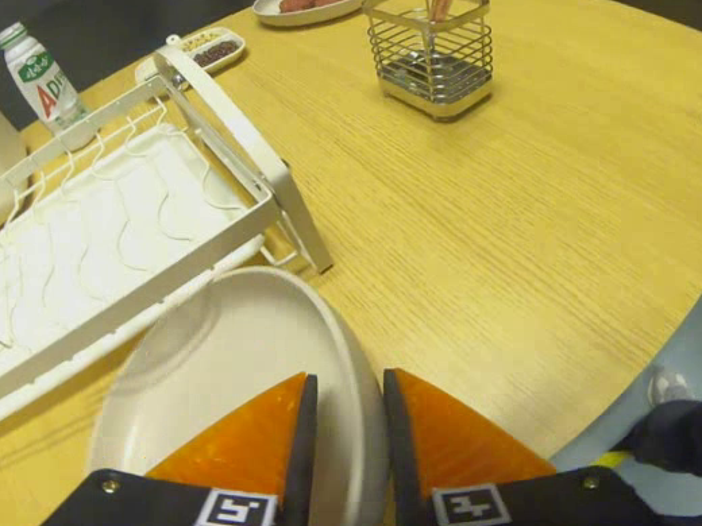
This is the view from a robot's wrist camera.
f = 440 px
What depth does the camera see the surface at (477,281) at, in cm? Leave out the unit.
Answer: 24.3
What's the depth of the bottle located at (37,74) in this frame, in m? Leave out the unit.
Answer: 0.352
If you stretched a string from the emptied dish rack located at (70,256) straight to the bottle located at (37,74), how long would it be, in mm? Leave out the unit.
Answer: 254
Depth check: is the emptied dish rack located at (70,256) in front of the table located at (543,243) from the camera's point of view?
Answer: No.
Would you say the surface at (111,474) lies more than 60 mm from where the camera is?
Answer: Yes.
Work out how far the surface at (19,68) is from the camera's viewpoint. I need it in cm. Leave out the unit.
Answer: 33.5
